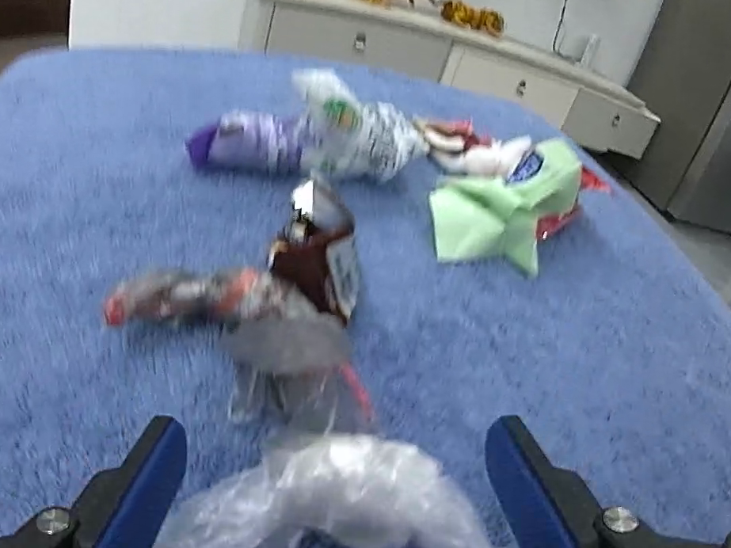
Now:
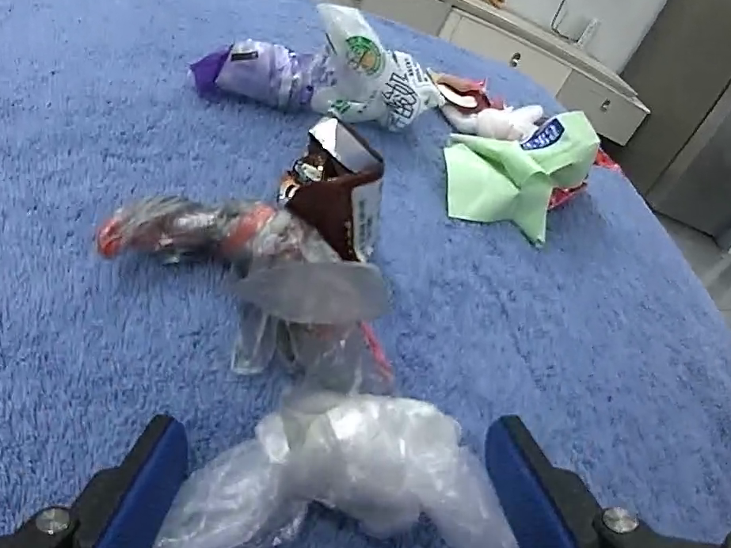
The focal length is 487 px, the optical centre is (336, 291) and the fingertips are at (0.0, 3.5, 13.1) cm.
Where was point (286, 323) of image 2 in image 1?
[272, 375]
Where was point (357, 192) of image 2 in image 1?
[332, 250]
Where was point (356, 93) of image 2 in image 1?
[342, 152]
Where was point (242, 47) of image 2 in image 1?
[228, 123]
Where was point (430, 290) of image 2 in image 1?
[419, 331]
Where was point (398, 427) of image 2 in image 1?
[389, 456]
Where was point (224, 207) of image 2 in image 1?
[214, 274]
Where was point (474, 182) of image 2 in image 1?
[460, 223]
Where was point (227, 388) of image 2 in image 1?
[225, 435]
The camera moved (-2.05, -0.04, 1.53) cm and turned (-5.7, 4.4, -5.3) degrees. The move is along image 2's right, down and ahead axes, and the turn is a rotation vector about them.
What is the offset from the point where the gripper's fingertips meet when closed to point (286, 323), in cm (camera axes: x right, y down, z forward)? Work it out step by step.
Same point in image 1: (272, 375)
Lens distortion: small
With the camera's turn undone = (272, 375) rotated by (5.7, -4.4, 5.3) degrees = (229, 319)
Parallax in x = 229 - 286 = -57 px
Pixels from centre = 229 - 336 = -107 px
Depth = (focal length · move right - pixels from centre · move ahead) / parallax = (487 · (-2.05) - (-107) · 1.53) / (-57) = (-998.35 - (-163.71)) / (-57) = -834.64 / (-57) = 14.6 cm
Right of the camera = (x - centre x) · depth / focal length = (286 - 336) · 14.6 / 487 = -1.5 cm
Down from the camera = (y - centre y) · depth / focal length = (323 - 291) · 14.6 / 487 = 1.0 cm
From the fingertips = (right, down, depth) - fingertips = (-1.5, 1.0, 14.6) - (0.0, 3.5, 13.1) = (-1.5, -2.5, 1.5) cm
Between the fingers? no
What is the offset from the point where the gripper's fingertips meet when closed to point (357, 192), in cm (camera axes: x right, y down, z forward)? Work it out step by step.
Same point in image 1: (332, 250)
Lens distortion: small
With the camera's turn undone = (332, 250) rotated by (5.7, -4.4, 5.3) degrees = (300, 199)
Parallax in x = 300 - 357 = -57 px
Pixels from centre = 300 - 336 = -36 px
Depth = (focal length · move right - pixels from centre · move ahead) / parallax = (487 · (-2.05) - (-36) · 1.53) / (-57) = (-998.35 - (-55.08)) / (-57) = -943.27 / (-57) = 16.5 cm
Right of the camera = (x - centre x) · depth / focal length = (357 - 336) · 16.5 / 487 = 0.7 cm
Down from the camera = (y - centre y) · depth / focal length = (192 - 291) · 16.5 / 487 = -3.4 cm
From the fingertips = (right, down, depth) - fingertips = (0.7, -3.4, 16.5) - (0.0, 3.5, 13.1) = (0.7, -6.9, 3.4) cm
Between the fingers? no
